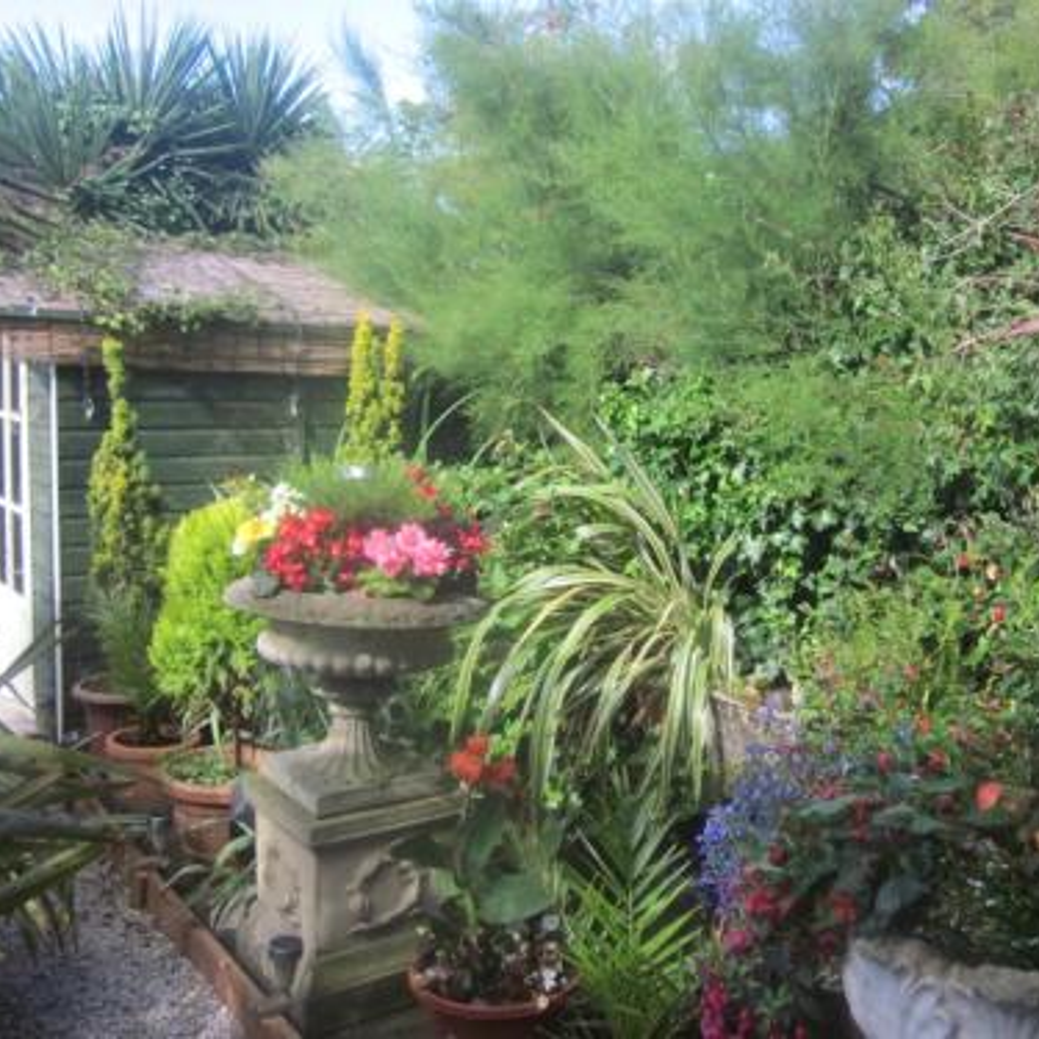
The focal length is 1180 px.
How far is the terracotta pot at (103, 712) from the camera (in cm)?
512.5
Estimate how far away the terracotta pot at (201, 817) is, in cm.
421.9
